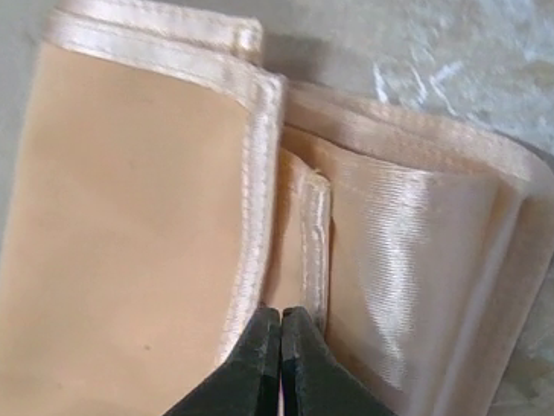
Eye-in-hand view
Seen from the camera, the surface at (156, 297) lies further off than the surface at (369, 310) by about 0.034 m.
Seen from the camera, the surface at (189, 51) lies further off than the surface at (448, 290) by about 0.029 m.
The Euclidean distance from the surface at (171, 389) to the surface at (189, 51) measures 0.086 m.
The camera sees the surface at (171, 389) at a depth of 0.172 m.
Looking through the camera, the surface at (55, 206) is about 0.184 m away.
